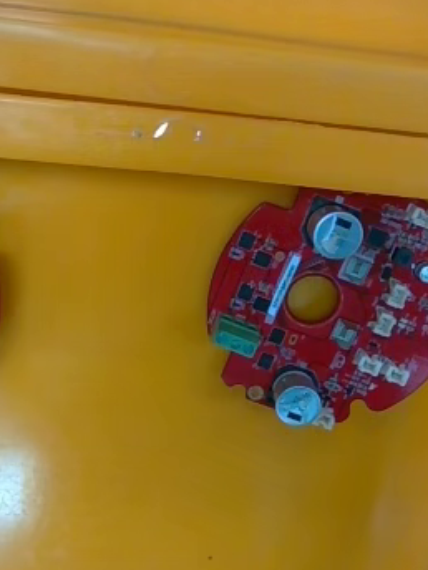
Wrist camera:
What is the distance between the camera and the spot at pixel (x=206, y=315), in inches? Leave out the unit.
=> 9.7
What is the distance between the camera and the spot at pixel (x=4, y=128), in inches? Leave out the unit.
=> 6.0
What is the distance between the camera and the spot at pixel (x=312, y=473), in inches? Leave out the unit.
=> 11.0
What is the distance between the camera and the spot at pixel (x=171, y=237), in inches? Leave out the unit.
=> 9.2
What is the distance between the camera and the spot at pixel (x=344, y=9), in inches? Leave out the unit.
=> 8.6
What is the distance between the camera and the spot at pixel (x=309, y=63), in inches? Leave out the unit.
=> 6.3
